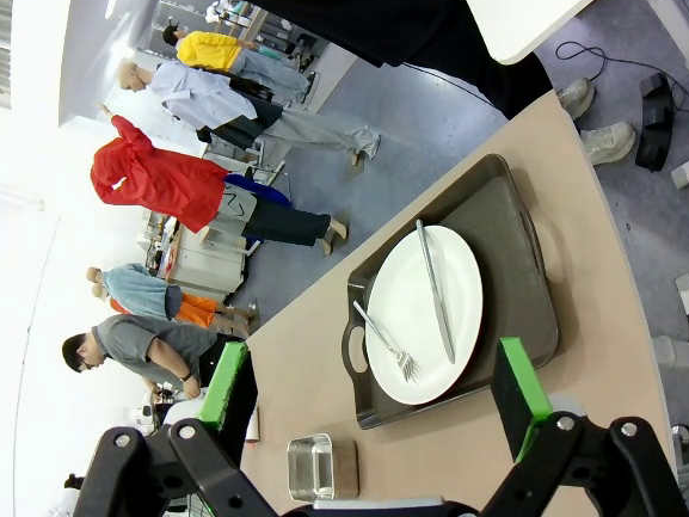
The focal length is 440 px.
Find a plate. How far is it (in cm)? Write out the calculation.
Position in the image: (400, 305)
Endpoints: (415, 403), (432, 226)
Apparent span = sqrt((432 - 415)^2 + (403 - 226)^2) = 178 px
Actual span: about 25.4 cm
Depth = focal length * actual span / apparent span = 440 * 25.4 / 178 = 62.8 cm
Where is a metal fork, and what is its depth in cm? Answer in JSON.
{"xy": [403, 358], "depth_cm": 62.3}
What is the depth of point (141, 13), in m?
4.500
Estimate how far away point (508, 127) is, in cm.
59.2
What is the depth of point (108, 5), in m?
3.635
